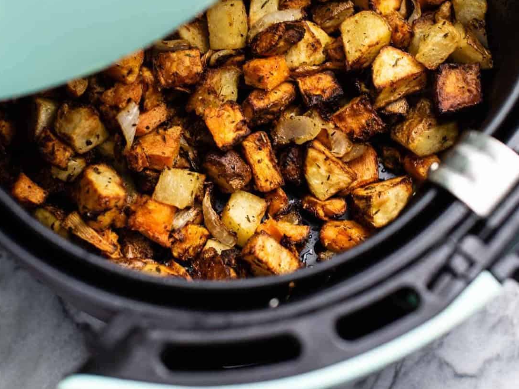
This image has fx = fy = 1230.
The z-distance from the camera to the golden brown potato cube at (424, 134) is 47 centimetres.
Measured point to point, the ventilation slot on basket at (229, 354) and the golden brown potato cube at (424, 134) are 12 centimetres apart.
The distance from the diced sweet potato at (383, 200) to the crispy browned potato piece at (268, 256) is 5 centimetres.
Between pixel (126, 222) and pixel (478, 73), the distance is 15 centimetres.
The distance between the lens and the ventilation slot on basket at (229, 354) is 41 centimetres.
